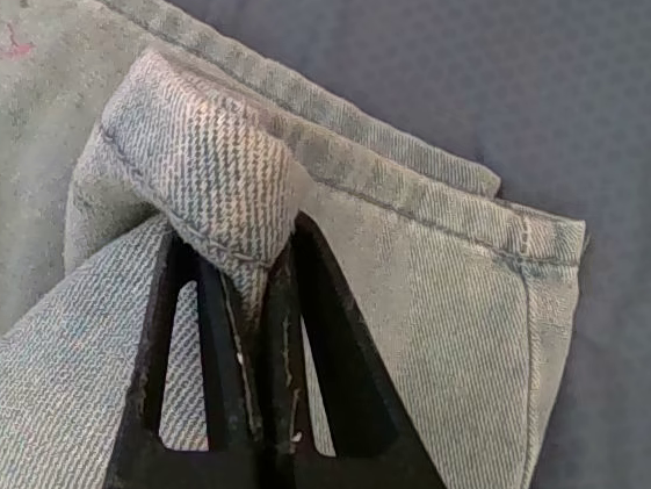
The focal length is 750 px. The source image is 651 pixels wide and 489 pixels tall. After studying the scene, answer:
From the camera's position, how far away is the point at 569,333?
0.893 ft

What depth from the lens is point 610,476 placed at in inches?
10.16

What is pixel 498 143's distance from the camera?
0.29 metres

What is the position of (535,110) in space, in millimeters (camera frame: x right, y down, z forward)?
(76, -50, 299)

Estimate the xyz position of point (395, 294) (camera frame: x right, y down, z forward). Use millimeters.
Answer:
(23, 17, 272)

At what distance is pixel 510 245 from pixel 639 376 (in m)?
0.06

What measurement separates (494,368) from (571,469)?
38 mm

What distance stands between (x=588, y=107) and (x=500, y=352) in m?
0.10

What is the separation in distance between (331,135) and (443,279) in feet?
0.22

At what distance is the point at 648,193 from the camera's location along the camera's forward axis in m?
0.29

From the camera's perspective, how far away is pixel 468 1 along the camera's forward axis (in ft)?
1.03

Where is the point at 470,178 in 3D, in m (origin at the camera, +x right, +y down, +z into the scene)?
(0.051, -0.024, 0.288)

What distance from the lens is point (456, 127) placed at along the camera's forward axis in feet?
0.98

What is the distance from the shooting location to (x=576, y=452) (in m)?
0.26

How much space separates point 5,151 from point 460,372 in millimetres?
193

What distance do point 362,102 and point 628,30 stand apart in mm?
102

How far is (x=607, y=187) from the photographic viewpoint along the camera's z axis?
0.951ft

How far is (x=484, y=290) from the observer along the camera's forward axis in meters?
0.27
